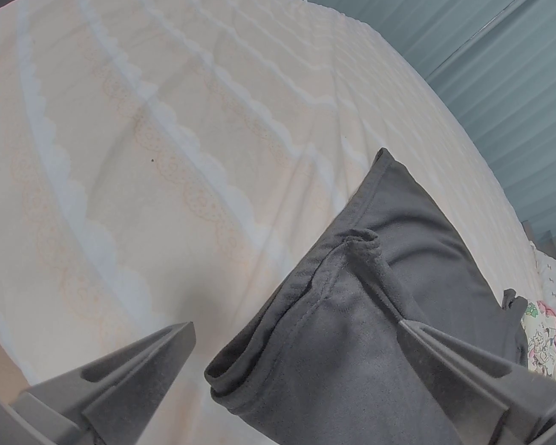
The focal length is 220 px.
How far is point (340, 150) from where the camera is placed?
0.198 metres

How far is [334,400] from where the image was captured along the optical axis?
0.340 feet

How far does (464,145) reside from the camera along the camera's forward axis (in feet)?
2.110

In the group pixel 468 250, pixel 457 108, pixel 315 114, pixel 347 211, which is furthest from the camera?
pixel 457 108

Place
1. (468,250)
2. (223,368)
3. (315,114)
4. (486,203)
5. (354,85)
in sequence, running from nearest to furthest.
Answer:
(223,368)
(315,114)
(468,250)
(354,85)
(486,203)

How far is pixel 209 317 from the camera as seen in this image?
0.342 ft

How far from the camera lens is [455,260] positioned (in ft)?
0.763

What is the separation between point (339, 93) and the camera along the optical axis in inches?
10.48

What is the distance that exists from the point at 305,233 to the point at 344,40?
1.859 ft

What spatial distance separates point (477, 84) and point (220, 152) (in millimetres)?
1608

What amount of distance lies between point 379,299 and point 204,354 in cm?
11.8

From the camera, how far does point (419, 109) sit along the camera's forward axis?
46.7 centimetres

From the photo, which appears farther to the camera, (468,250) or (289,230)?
(468,250)

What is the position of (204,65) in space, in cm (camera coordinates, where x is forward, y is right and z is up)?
(17.6, -7.1, 14.7)

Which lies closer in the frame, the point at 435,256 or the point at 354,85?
the point at 435,256

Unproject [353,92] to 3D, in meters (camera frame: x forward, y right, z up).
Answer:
(0.293, 0.112, 0.198)

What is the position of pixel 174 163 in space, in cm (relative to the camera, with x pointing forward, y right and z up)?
(12.8, -6.4, 3.6)

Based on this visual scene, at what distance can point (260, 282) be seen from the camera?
120mm

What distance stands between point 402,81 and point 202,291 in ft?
2.421

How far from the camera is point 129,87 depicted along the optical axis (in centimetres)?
13.2

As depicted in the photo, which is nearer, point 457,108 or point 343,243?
point 343,243

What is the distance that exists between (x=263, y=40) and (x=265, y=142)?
20.6 cm

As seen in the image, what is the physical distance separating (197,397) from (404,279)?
0.563 feet
